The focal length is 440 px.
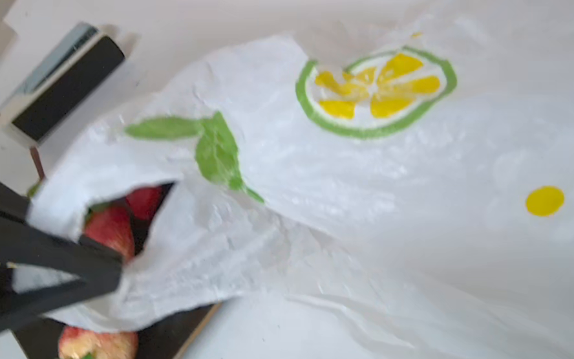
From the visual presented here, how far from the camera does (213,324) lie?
0.327m

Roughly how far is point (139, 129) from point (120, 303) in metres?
0.094

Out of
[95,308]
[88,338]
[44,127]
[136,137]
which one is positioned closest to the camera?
[136,137]

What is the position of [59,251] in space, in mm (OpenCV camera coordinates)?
(-101, 30, 189)

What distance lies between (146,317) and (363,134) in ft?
0.496

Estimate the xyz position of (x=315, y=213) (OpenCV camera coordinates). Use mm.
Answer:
(13, 15, 198)

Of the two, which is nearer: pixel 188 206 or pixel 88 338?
pixel 188 206

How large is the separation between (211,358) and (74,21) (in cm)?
46.6

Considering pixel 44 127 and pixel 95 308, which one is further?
pixel 44 127

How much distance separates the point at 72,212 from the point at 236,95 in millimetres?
89

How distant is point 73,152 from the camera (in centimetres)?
19.0

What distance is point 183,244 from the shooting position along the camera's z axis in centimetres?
22.9

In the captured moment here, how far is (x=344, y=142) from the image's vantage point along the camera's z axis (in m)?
0.184

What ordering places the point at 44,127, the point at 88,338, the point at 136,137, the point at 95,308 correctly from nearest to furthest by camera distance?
1. the point at 136,137
2. the point at 95,308
3. the point at 88,338
4. the point at 44,127

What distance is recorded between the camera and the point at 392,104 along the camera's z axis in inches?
7.09

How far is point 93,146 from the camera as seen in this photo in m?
0.188

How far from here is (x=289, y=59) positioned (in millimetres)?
190

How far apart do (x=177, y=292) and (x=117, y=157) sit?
0.273 ft

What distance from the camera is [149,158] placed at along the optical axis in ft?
0.623

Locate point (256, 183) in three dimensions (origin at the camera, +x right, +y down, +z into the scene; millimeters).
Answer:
(-14, 2, 197)

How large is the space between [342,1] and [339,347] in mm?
303

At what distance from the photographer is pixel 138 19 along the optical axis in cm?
52.6
